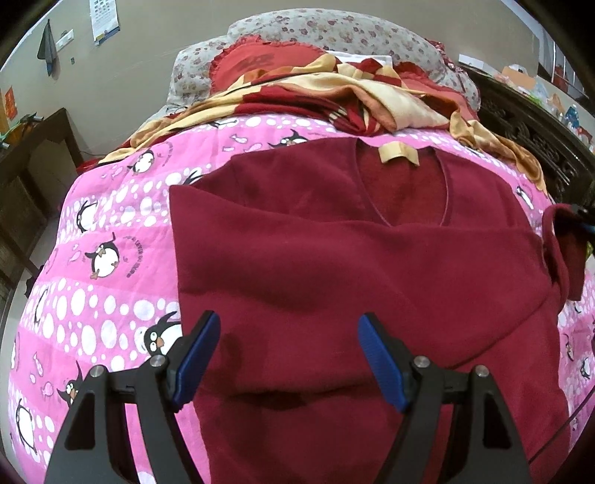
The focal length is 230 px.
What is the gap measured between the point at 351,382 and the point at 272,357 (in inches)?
1.95

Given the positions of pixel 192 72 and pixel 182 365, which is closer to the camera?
pixel 182 365

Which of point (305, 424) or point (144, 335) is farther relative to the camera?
point (144, 335)

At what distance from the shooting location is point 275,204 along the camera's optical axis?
182mm

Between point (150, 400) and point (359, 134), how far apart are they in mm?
294

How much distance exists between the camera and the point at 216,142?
22.5cm

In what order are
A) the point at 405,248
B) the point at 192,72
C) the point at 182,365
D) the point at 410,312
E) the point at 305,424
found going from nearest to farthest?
the point at 182,365 → the point at 305,424 → the point at 410,312 → the point at 405,248 → the point at 192,72

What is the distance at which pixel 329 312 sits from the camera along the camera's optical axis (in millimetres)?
138

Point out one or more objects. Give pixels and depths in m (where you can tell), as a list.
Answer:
- dark red V-neck sweater [354, 268]: 0.145 m
- dark wooden cabinet [26, 174]
- pink penguin quilt [104, 260]: 0.164 m

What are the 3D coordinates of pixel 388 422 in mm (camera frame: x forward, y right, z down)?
(101, 61, 102)

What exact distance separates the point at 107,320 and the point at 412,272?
0.811ft

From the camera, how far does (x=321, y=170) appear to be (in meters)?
0.19

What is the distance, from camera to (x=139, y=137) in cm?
31.2

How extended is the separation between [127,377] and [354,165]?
21.8 centimetres

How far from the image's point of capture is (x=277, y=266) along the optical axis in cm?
14.1

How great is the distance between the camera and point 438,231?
170 mm

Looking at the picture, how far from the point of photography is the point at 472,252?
159 millimetres

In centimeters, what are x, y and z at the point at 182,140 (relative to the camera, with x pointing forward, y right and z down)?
(23.0, -12.7, -13.8)
